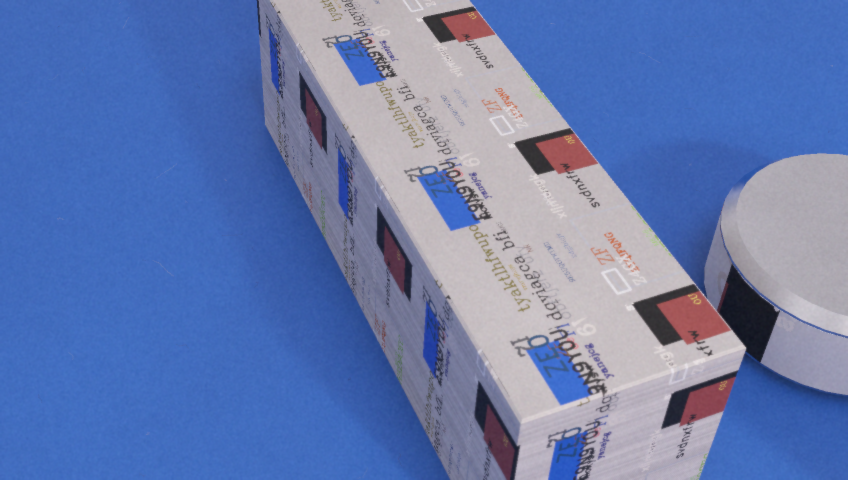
<question>Let me know the depth of the surface at 449,459. Use cm. Roughly is fine.</question>
<answer>34 cm</answer>
<question>Is the surface at 727,364 nearer to the point the photo was taken from than the surface at 448,53? Reply YES or NO.</question>
<answer>YES</answer>
<question>Find the depth of the surface at 704,451. Use cm. Roughly is fine.</question>
<answer>33 cm</answer>
<question>Camera distance of the surface at 541,352 (cm)? Roughly is fine.</question>
<answer>29 cm</answer>
<question>depth check: the surface at 525,359 vs the surface at 404,297, which is farther</question>
<answer>The surface at 404,297</answer>
